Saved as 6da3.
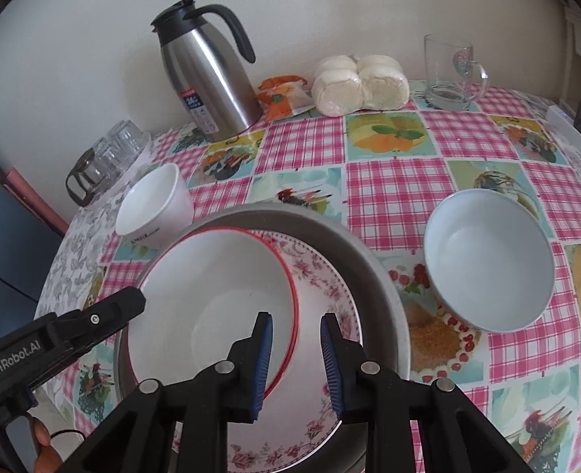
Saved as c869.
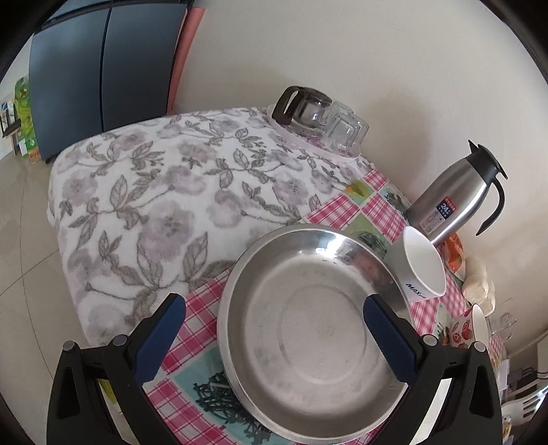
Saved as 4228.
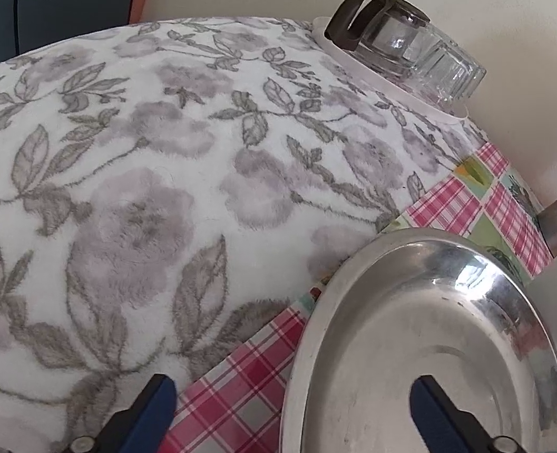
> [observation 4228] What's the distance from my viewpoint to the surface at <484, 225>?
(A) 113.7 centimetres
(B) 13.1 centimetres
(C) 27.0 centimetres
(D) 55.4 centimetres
(C) 27.0 centimetres
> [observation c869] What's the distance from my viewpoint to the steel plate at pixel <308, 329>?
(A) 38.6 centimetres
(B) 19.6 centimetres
(B) 19.6 centimetres
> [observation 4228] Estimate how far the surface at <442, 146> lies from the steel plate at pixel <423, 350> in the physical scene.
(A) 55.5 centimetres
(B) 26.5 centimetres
(B) 26.5 centimetres
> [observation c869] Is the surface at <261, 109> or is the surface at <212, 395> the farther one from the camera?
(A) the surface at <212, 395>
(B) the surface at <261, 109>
(B) the surface at <261, 109>
